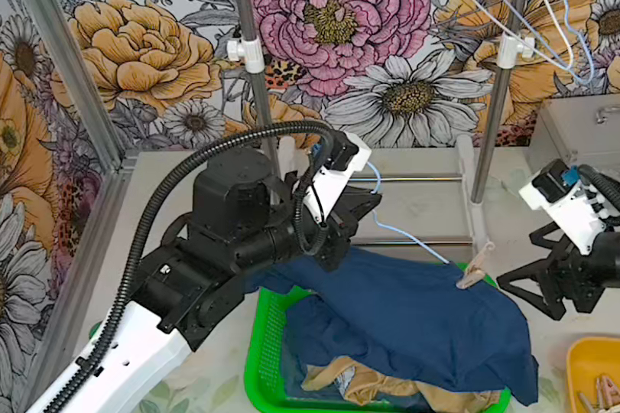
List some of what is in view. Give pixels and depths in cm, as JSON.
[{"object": "tan t-shirt", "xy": [358, 386], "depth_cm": 80.4}, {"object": "pink clothespin on blue shirt", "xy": [610, 393], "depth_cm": 88.7}]
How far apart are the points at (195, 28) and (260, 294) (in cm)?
50.1
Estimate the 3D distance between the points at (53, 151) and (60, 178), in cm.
5.5
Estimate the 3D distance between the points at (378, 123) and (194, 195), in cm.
76.3
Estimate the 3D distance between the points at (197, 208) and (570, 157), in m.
0.726
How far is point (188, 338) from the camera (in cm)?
48.8
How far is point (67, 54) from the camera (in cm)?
104.9
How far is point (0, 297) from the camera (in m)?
0.892
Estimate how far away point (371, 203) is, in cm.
65.9
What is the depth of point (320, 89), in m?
1.153
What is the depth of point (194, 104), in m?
1.183
